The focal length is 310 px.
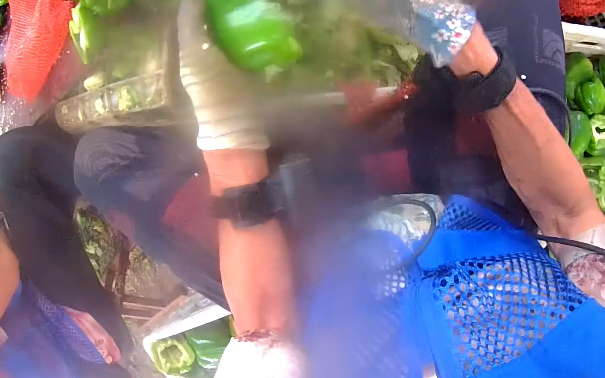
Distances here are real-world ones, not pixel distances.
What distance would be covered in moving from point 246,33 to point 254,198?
137mm

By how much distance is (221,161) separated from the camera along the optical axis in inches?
9.70

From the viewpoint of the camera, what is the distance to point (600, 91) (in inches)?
12.47

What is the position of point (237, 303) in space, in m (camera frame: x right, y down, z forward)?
(-0.064, 0.111, 0.280)

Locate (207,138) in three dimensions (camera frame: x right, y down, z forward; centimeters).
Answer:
(-7.6, -3.9, 23.5)

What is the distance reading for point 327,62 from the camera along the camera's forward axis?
397mm

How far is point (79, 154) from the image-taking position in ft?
0.965

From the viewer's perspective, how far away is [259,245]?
10.82 inches

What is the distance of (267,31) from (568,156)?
27.1cm

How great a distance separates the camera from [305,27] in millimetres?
409

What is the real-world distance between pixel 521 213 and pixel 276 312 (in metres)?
0.277

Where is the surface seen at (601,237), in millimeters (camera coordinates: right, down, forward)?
(229, 42, 149)

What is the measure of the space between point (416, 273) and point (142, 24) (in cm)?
42.6

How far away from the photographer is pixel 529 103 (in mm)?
185

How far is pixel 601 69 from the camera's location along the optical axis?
1.071 feet

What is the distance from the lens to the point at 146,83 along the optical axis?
1.149ft
